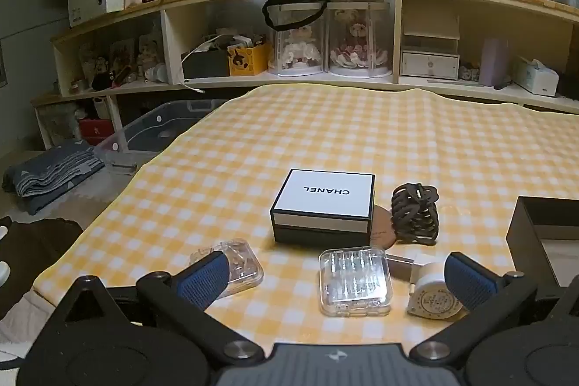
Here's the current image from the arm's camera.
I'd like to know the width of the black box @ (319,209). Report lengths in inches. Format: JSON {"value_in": 4.4}
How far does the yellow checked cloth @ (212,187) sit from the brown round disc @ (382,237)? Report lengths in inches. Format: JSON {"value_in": 10.2}
